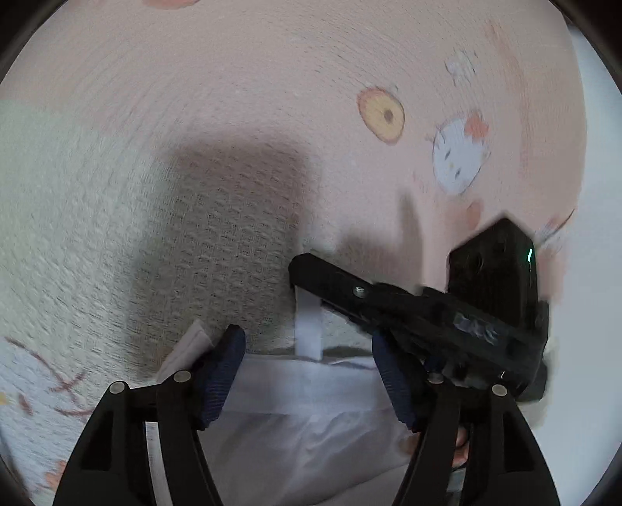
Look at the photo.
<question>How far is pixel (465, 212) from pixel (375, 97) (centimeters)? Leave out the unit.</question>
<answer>32.2</answer>
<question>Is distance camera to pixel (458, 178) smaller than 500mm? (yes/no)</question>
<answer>yes</answer>
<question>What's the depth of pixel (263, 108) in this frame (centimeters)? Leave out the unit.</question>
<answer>15.3</answer>
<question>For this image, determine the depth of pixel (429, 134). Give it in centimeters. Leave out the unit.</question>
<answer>26.5</answer>
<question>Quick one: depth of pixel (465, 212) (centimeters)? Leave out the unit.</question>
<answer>40.4</answer>
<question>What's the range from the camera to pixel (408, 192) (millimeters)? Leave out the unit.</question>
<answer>268</answer>
